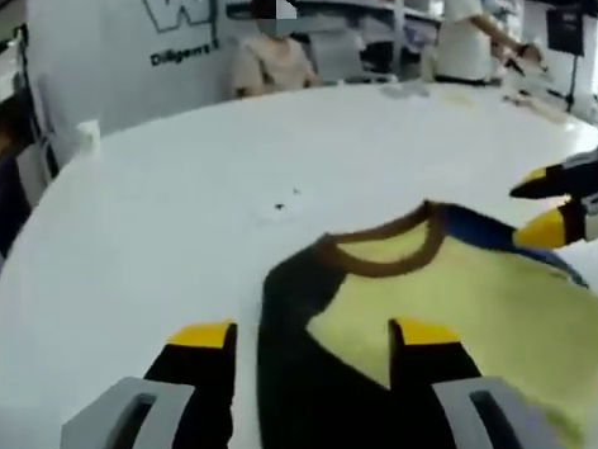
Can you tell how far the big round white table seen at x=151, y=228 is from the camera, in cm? The camera is 30.7 centimetres from the big round white table seen at x=151, y=228.
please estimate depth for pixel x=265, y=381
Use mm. 166 millimetres from the camera.
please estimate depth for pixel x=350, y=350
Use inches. The depth is 7.1 inches.
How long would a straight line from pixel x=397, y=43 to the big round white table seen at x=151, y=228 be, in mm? 2418 millimetres or so.
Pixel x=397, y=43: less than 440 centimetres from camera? Yes.
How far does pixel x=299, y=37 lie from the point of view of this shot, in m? Looks like 1.935 metres.
